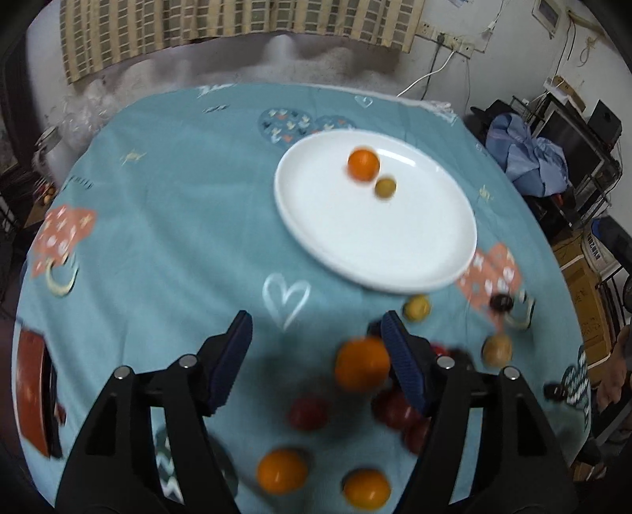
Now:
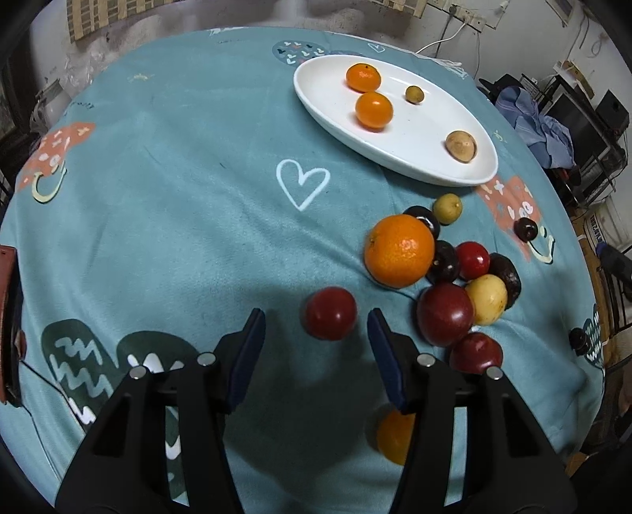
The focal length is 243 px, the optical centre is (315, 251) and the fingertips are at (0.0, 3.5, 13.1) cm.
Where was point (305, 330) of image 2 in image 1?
[289, 425]
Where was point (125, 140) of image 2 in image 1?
[126, 242]
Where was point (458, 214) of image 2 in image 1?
[425, 314]
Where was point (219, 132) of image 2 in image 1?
[210, 244]
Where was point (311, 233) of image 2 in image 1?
[292, 351]
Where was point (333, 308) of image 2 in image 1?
[306, 416]
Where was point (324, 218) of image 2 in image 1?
[303, 336]
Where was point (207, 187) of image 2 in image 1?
[206, 306]
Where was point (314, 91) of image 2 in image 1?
[294, 192]
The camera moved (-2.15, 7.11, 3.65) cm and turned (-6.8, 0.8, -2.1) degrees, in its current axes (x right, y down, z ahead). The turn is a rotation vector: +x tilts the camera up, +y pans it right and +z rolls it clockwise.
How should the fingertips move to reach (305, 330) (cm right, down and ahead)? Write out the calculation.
Match in image 1: (289, 425)
Lens distortion: too large to triangulate
Estimated depth ≈ 13.7 cm
Right of the camera ≈ -0.6 cm
Down from the camera ≈ 4.6 cm
From the fingertips = (right, down, depth) − fingertips = (-0.6, 4.6, 13.7) − (0.0, 3.5, 13.1) = (-0.6, 1.1, 0.6) cm
Between the fingers? maybe
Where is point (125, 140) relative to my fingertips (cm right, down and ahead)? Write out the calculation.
Match in image 1: (126, 242)
Lens distortion: too large to triangulate
Estimated depth ≈ 17.0 cm
Right of the camera ≈ -19.3 cm
Down from the camera ≈ -11.2 cm
From the fingertips = (right, down, depth) − fingertips = (-19.3, -11.2, 17.0) − (0.0, 3.5, 13.1) = (-19.3, -14.7, 3.9) cm
Between the fingers? no
